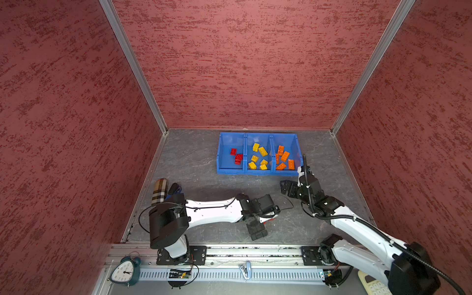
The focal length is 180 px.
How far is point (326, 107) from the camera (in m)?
1.120
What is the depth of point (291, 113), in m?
1.161
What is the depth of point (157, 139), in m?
1.213
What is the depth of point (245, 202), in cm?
58.4
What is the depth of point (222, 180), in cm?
99.5
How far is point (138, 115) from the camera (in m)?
0.971
